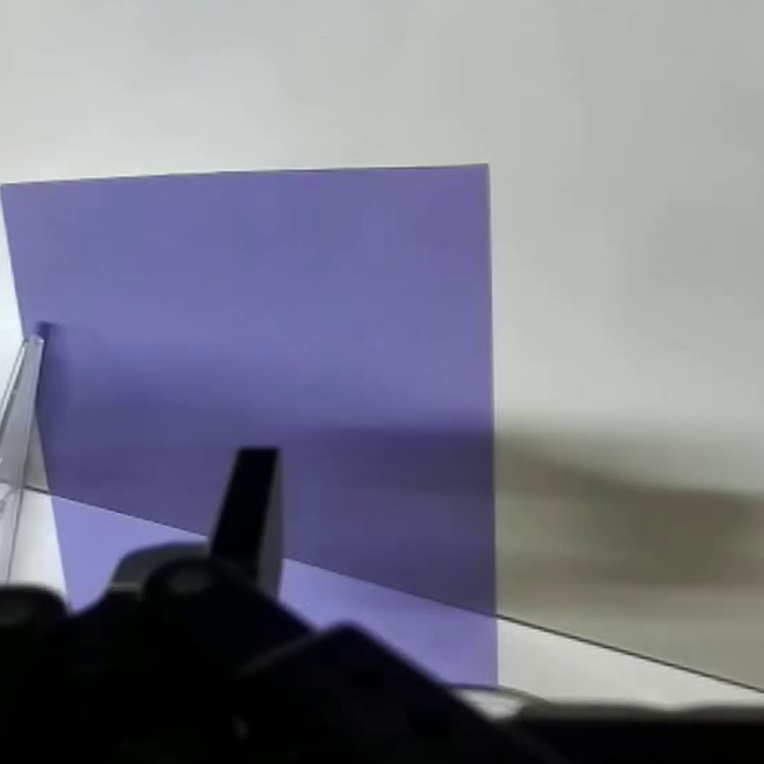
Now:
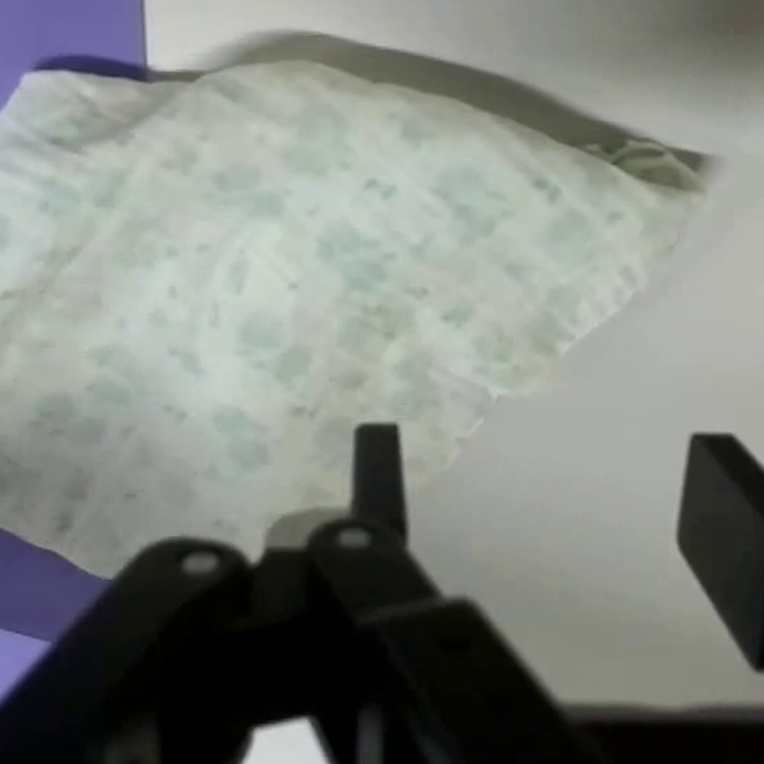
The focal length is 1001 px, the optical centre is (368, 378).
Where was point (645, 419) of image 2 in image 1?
out of view
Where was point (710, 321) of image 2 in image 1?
out of view
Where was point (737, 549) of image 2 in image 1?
on the gripper
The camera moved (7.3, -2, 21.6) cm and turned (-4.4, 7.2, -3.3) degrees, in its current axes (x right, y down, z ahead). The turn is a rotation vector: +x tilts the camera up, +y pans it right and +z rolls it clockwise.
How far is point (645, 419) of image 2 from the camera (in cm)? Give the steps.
Match in image 1: out of view, so can't triangulate
Depth by eye ≈ 37.4 cm
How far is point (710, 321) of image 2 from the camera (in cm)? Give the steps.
Match in image 1: out of view, so can't triangulate
Depth by eye ≈ 35.9 cm
